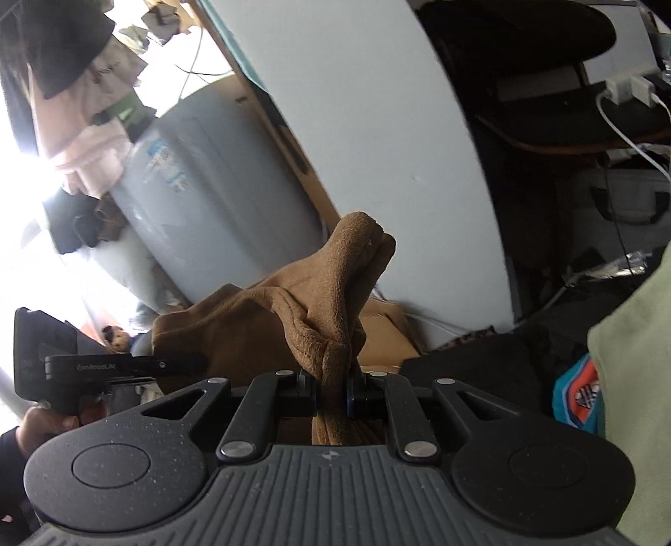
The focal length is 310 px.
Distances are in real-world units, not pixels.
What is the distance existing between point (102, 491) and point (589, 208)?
2.479 feet

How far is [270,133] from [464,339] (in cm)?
75.2

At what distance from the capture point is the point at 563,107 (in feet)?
1.287

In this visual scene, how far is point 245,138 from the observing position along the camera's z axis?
0.809 metres

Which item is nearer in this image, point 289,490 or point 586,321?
point 289,490

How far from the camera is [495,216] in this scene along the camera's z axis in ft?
1.409

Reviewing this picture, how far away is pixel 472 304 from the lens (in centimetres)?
55.5

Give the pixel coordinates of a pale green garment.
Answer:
(633, 357)

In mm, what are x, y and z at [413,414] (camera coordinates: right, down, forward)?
(20, 31, 68)

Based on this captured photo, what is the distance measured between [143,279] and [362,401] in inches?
45.11

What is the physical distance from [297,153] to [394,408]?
2.829 feet

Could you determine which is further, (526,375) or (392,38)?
(526,375)

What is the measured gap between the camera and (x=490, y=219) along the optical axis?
0.435 metres

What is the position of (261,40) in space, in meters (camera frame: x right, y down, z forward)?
(-0.104, -0.367, 0.358)

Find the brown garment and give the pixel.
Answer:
[327,311]

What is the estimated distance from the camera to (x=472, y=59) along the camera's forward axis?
0.587 metres

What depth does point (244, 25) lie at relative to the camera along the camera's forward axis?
1.123 ft

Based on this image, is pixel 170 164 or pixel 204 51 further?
pixel 204 51

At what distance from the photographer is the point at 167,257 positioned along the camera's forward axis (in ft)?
3.100

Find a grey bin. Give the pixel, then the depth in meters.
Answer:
(210, 193), 0.737 meters
